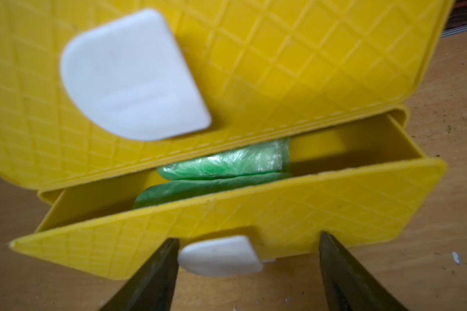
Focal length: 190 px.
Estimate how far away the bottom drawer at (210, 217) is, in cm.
8.5
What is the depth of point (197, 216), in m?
0.084
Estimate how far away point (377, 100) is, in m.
0.073
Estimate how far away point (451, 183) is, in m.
0.190
